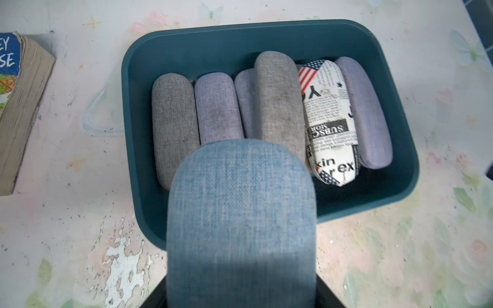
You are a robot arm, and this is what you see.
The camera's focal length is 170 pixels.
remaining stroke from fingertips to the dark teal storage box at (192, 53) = 21.7 centimetres.
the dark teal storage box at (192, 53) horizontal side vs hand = Left.
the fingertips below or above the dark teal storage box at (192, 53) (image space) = Below.
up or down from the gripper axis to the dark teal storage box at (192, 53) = Up.
